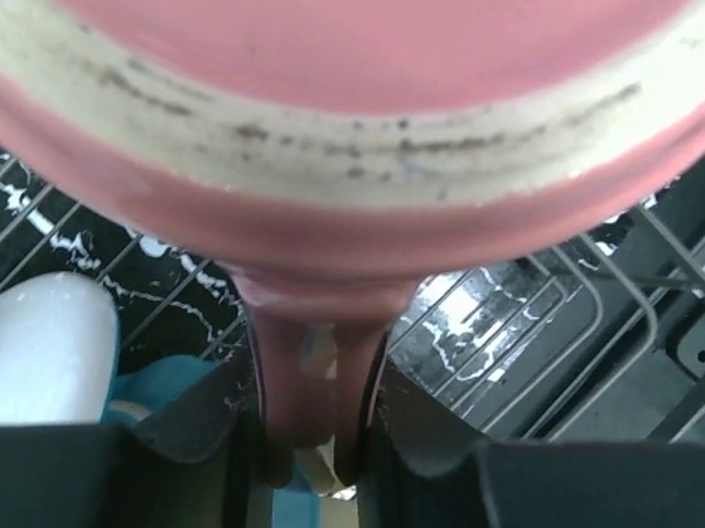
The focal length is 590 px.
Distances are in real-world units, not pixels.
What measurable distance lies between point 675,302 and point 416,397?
0.852ft

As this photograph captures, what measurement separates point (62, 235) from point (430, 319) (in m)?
0.19

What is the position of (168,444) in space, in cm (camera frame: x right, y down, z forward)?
(-2.4, 2.3, 7.4)

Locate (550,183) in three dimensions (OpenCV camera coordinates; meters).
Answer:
(0.017, -0.007, 0.052)

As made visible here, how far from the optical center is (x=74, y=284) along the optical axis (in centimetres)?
20.9

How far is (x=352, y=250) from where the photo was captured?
5.2 centimetres

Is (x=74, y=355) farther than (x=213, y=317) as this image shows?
No

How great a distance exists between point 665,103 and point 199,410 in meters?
0.07

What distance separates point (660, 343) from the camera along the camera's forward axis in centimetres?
30.5

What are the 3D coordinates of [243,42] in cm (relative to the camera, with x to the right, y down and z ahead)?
(-0.9, -1.8, 4.8)

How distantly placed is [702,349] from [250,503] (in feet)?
0.96

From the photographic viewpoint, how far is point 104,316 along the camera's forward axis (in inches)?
7.42

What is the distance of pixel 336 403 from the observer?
8.4 centimetres

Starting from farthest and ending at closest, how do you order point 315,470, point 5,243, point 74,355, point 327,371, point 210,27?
1. point 5,243
2. point 74,355
3. point 315,470
4. point 327,371
5. point 210,27

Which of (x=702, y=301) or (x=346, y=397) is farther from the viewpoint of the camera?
(x=702, y=301)

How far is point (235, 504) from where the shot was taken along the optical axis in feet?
0.23

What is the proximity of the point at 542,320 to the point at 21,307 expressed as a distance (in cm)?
23.7

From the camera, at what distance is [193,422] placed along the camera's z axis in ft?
0.28

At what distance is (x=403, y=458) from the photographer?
0.07m

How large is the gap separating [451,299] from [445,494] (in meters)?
0.26

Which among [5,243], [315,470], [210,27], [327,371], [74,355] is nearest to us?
[210,27]

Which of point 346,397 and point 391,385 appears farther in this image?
point 391,385

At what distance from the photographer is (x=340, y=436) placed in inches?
3.59
